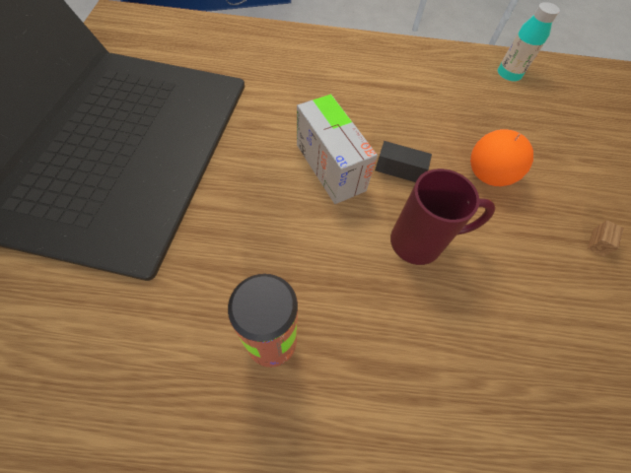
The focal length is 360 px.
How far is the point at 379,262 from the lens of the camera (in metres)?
0.436

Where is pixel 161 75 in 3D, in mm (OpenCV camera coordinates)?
(-241, -252, 556)

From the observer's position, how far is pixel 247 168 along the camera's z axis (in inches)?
19.45

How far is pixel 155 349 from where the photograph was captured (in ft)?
1.229

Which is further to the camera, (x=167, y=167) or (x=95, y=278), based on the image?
(x=167, y=167)

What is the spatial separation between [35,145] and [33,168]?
0.041 metres

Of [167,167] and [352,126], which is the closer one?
[352,126]

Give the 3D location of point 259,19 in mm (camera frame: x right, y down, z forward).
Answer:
(-103, -403, 659)

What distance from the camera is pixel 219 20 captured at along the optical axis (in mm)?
651

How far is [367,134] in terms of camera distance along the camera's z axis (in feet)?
1.759

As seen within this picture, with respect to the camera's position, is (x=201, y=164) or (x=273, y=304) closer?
(x=273, y=304)

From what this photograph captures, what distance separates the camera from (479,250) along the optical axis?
452 millimetres

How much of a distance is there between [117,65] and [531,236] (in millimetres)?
661

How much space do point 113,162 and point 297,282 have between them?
295mm

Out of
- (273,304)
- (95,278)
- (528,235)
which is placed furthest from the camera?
(528,235)

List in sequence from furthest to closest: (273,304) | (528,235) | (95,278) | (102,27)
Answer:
(102,27), (528,235), (95,278), (273,304)

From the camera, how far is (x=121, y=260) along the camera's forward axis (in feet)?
1.334

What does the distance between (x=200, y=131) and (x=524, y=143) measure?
1.417 feet

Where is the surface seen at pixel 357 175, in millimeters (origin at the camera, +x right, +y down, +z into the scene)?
(52, -75, 439)

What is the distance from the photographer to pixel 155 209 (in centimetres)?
44.1

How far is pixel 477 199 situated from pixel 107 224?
420 millimetres

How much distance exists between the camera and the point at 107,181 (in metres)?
0.455

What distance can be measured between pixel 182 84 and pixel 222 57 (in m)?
0.098
